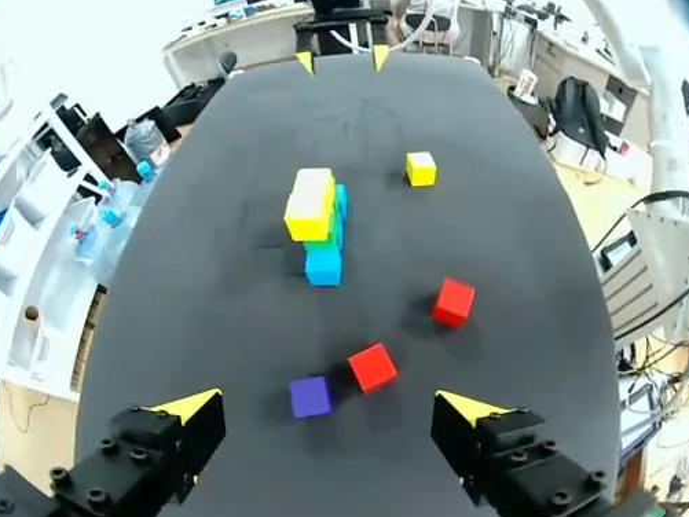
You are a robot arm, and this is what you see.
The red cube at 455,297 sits 0.239 m from the camera.
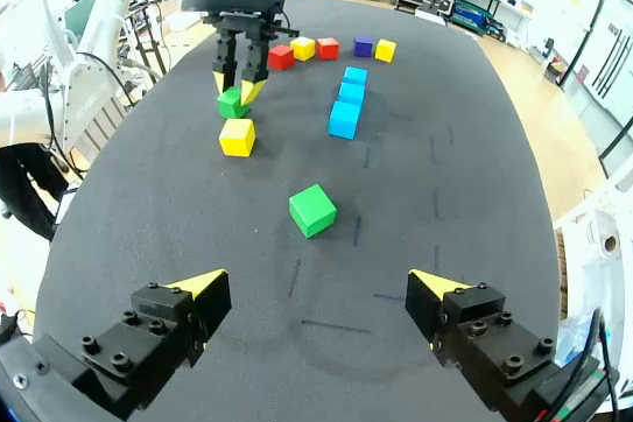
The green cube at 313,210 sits 0.204 m from the camera.
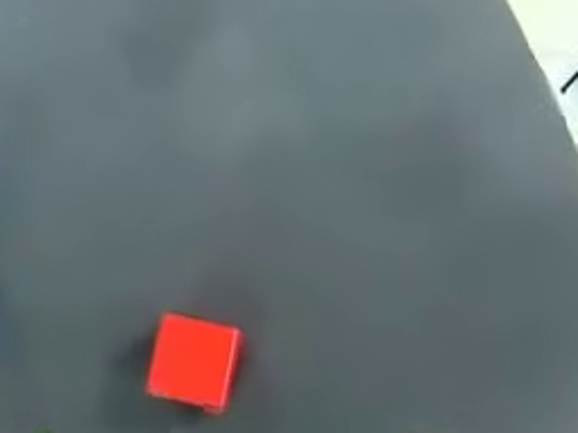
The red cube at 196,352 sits 0.177 m from the camera.
